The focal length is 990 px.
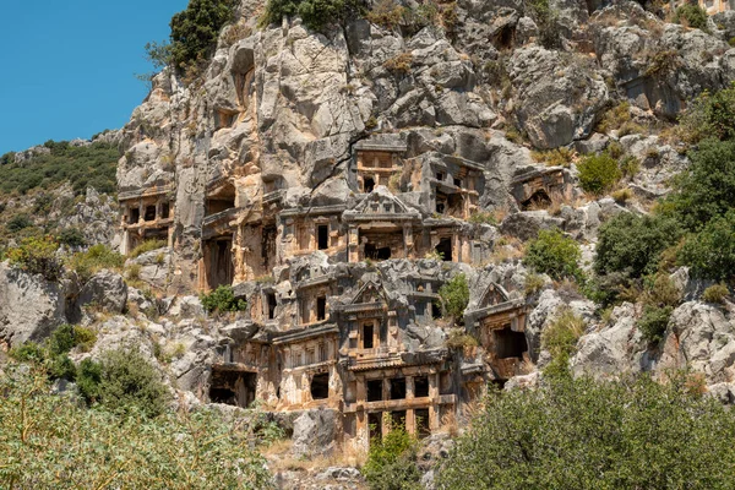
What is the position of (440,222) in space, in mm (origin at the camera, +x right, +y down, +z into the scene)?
(4151, -1291, 56250)

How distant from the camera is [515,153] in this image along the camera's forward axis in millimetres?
61156

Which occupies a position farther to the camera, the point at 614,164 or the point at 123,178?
the point at 123,178

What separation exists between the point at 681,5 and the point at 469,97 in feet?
55.5

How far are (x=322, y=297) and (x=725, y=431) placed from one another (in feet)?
104

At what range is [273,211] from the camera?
6000 centimetres

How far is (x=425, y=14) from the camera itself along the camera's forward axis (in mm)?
66625

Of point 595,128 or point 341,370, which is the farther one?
point 595,128

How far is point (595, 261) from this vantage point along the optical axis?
44906 mm

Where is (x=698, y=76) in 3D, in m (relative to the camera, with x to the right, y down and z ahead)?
(20.02, -10.17, 59.66)

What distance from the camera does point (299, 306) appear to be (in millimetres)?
54031

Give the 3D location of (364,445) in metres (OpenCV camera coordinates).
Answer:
(-0.15, 9.49, 46.78)

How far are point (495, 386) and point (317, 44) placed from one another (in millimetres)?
31306

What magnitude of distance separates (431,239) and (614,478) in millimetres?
33441

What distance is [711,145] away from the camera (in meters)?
42.2

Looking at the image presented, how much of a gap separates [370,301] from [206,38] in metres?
32.6

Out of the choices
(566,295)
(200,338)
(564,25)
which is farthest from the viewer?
(564,25)

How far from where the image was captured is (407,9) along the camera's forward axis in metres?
65.9

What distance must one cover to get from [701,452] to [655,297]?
12.7 metres

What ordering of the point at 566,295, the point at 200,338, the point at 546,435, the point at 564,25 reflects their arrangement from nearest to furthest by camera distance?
the point at 546,435 → the point at 566,295 → the point at 200,338 → the point at 564,25

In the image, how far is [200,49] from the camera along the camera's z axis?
242 feet

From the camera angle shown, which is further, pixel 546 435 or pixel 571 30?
pixel 571 30

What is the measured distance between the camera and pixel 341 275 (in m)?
52.5
